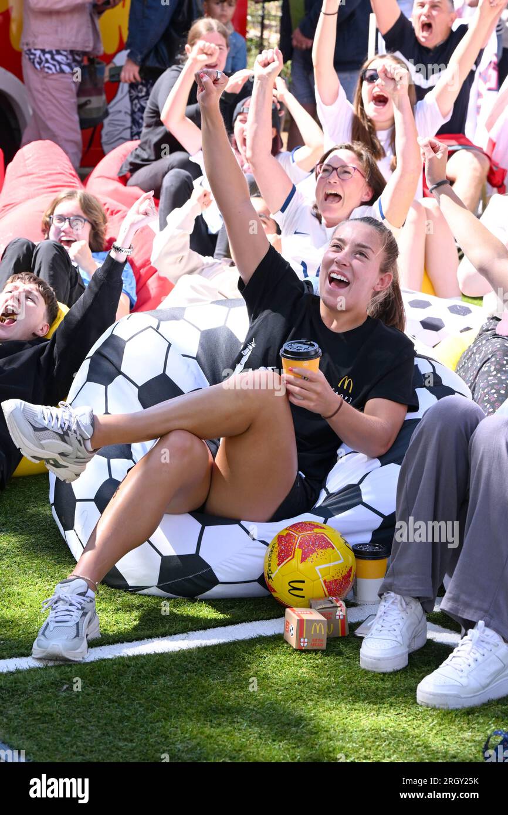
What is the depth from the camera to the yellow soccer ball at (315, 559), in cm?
273.6
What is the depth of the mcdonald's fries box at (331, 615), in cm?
265.6
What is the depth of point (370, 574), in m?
2.90
